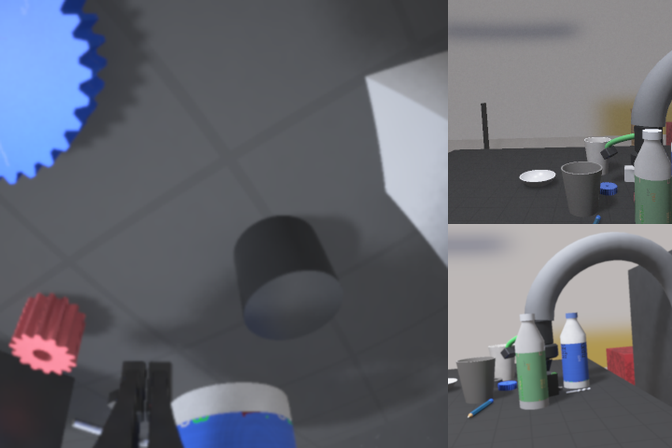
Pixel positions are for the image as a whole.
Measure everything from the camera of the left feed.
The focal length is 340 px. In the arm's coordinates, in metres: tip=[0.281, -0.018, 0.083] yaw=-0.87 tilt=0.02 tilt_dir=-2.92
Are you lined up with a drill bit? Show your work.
Drill bit: at (95, 429)
Where the gripper would land: (149, 335)
Gap right in the image ≈ -0.037 m
Gap up in the image ≈ -0.095 m
Image right, in the arm's axes = (cos(yaw), sin(yaw)) = (cos(-0.87), sin(-0.87)) = (0.645, -0.764)
Image up, in the arm's axes = (-sin(yaw), cos(yaw)) = (0.764, 0.645)
Move = gap right * image right + gap up * image up = -0.037 * (0.645, -0.764) + (-0.095) * (0.764, 0.645) = (-0.096, -0.033) m
Target = tip + move = (0.281, -0.018) + (-0.096, -0.033) = (0.185, -0.051) m
Distance to move = sqrt((-0.096)^2 + (-0.033)^2) = 0.102 m
Lined up (within 0.02 m)? 0.102 >= 0.02, so no
